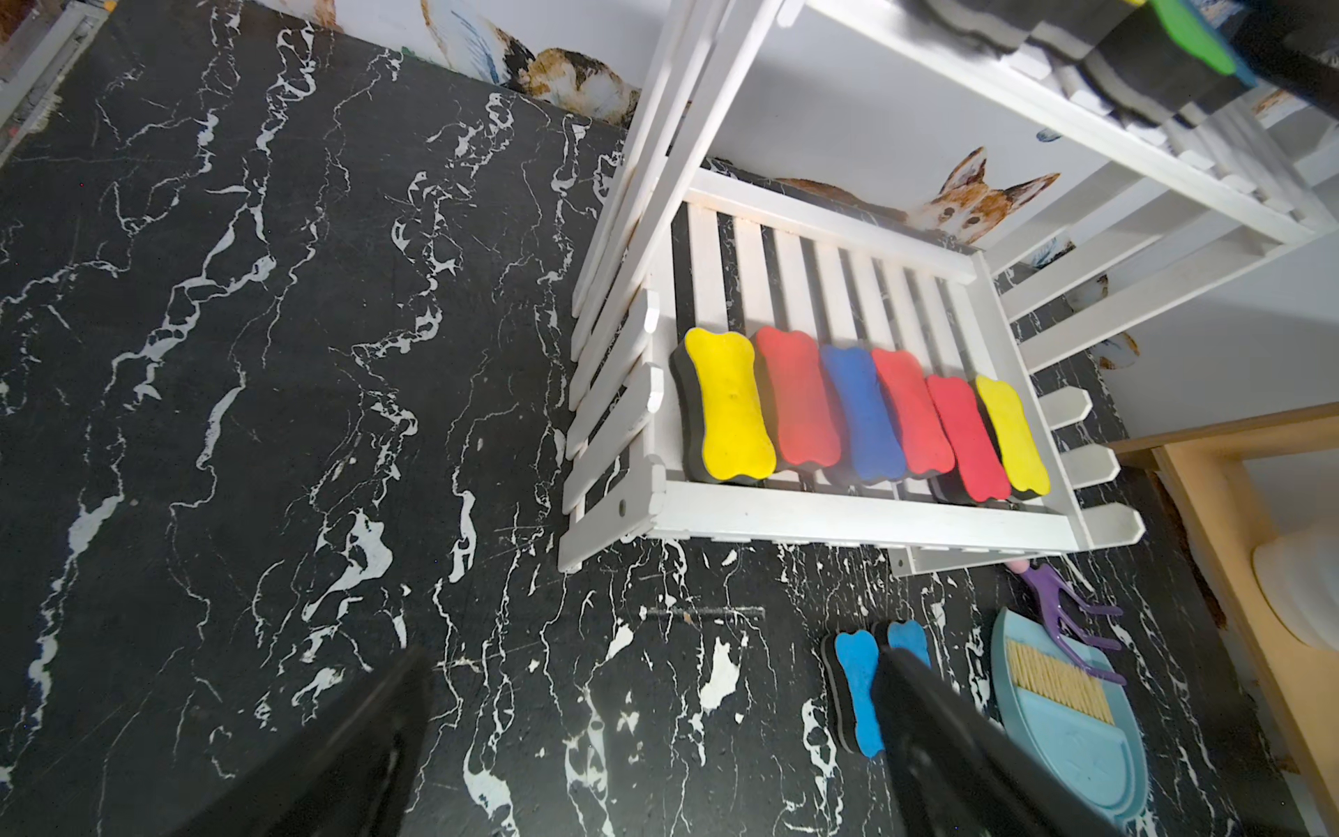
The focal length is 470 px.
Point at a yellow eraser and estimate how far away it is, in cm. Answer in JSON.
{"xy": [1015, 443], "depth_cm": 28.1}
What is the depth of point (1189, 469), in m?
0.49
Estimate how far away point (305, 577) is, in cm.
25.8
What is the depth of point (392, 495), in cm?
28.8
